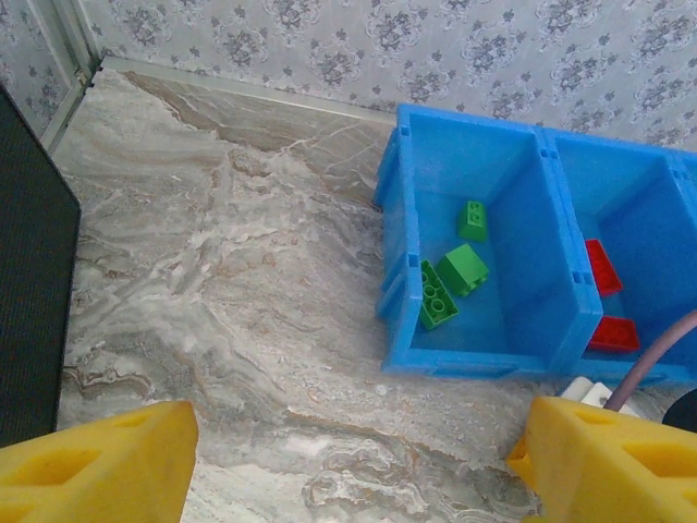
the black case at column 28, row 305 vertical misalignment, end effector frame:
0.083 meters down
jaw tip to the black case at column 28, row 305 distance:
0.304 meters
